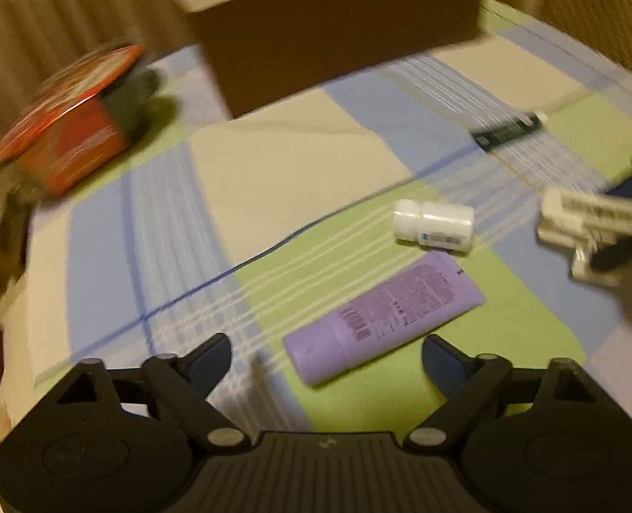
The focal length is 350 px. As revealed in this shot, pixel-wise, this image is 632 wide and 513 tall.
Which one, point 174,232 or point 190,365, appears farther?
point 174,232

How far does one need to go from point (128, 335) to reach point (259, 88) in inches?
9.67

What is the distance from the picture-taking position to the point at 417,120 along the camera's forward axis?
27.4 centimetres

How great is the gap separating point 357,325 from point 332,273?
5.4 centimetres

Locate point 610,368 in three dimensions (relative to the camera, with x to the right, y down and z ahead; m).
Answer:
(0.171, 0.066, 0.138)

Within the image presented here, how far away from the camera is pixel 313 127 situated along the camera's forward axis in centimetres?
28.7

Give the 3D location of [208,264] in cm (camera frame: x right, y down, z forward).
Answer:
(-7.3, 0.5, 22.7)

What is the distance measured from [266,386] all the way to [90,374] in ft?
0.364

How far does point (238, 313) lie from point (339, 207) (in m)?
0.098

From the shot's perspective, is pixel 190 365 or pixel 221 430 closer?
pixel 221 430

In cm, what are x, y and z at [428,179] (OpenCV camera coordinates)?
(8.1, -5.6, 23.6)

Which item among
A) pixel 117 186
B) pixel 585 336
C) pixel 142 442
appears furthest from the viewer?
pixel 117 186

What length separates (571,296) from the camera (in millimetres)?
168

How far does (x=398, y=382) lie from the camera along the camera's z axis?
0.543 feet

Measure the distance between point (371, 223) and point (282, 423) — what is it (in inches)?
5.30

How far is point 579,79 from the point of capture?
0.947ft

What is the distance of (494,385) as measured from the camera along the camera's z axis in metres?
0.077

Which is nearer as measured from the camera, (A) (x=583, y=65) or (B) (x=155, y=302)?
(B) (x=155, y=302)

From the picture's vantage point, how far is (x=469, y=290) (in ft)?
0.594

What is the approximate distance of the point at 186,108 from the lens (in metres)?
0.346

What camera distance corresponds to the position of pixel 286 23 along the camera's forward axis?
257 millimetres

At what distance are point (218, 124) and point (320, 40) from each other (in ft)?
0.426

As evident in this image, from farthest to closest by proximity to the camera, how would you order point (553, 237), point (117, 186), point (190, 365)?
1. point (117, 186)
2. point (553, 237)
3. point (190, 365)
